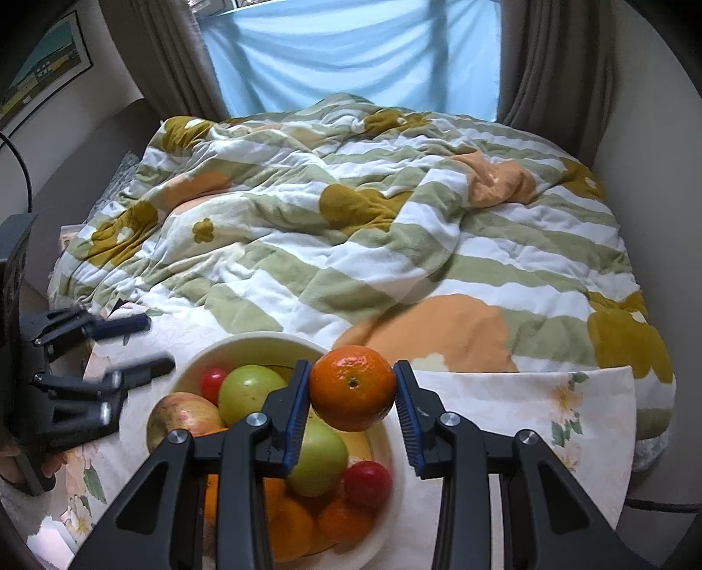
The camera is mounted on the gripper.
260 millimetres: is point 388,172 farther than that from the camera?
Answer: yes
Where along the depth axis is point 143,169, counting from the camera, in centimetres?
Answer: 69.5
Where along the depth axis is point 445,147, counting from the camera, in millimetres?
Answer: 617
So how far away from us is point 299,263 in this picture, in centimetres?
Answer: 50.8
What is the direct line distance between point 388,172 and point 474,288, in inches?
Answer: 14.8
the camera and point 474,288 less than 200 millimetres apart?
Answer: no
